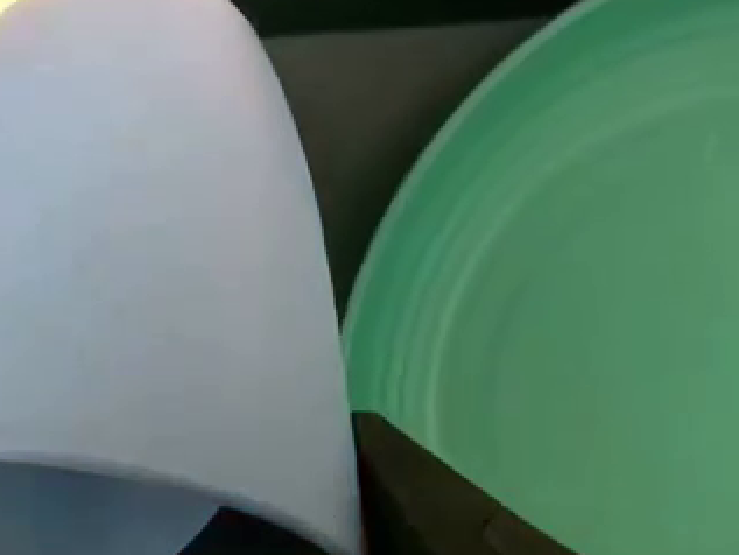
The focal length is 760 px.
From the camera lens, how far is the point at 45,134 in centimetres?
8.8

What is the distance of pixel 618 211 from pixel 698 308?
41mm

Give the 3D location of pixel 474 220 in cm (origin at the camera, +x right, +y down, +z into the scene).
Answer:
(2.9, -1.6, 22.2)

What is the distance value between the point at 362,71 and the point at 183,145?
140 millimetres

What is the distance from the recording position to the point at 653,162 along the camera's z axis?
0.235 meters

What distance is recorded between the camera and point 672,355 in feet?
0.811

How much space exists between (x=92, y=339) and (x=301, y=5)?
16.4 cm

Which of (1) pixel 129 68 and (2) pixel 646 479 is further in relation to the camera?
(2) pixel 646 479

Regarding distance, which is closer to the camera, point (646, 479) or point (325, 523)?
point (325, 523)

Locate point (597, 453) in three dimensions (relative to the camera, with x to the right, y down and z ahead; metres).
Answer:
(0.071, 0.056, 0.247)

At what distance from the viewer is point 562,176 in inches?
9.00

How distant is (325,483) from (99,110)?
0.177ft

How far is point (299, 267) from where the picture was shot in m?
0.098

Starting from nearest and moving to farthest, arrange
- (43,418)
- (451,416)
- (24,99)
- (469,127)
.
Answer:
(43,418)
(24,99)
(469,127)
(451,416)

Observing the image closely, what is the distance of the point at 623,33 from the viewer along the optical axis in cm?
21.4

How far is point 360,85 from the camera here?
0.743ft

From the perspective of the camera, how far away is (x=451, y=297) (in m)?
0.225

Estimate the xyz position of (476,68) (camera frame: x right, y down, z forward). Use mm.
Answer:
(30, -61, 231)

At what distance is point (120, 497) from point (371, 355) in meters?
0.107

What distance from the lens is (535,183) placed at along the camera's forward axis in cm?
22.6

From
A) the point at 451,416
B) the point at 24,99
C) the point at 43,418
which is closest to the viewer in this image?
the point at 43,418

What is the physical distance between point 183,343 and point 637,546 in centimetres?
22.1

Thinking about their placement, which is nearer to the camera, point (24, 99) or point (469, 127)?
point (24, 99)
